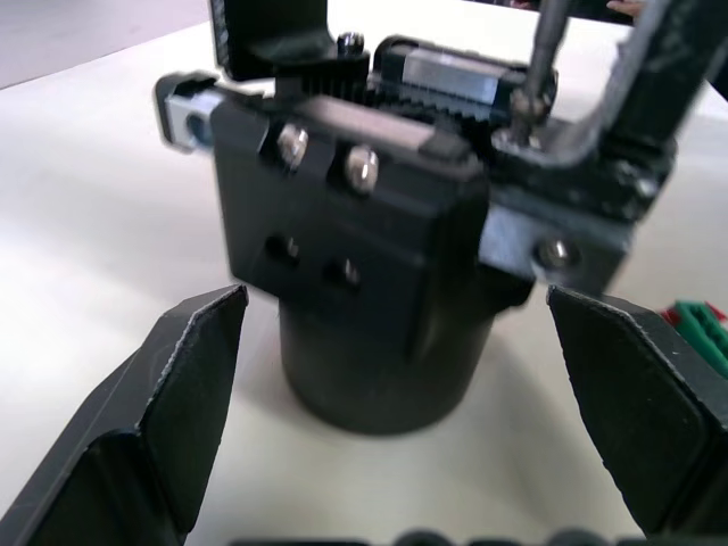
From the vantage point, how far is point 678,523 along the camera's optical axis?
62 mm

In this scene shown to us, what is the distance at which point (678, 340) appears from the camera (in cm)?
6.9

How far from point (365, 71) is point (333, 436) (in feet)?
0.243

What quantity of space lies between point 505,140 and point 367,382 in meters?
0.047

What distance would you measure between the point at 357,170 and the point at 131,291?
97 mm

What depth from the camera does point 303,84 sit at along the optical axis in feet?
0.263

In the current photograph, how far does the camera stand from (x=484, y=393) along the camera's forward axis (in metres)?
0.108

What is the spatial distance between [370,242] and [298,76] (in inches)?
1.61

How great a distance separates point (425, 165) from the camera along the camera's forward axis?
5.1 centimetres

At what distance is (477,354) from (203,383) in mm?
53

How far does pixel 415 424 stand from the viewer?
94 mm

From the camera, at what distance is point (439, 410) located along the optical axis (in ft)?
0.312

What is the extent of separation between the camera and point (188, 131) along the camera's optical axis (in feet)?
0.247

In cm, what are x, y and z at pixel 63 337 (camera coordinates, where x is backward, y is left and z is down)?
(-11.1, 7.5, 1.6)

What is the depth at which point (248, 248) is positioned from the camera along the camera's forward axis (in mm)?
65

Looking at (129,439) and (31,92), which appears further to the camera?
(31,92)

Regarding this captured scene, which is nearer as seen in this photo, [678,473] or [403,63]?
[678,473]

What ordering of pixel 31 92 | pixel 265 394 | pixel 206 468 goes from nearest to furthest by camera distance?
pixel 206 468 < pixel 265 394 < pixel 31 92

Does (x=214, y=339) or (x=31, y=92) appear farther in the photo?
(x=31, y=92)

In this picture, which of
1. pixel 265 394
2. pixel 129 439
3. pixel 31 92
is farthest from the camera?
pixel 31 92

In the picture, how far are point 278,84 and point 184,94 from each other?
16mm

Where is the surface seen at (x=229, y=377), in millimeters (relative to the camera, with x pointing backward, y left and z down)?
(-90, 27, 21)

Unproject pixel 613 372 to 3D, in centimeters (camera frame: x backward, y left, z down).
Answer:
(-7.5, -4.1, 1.7)
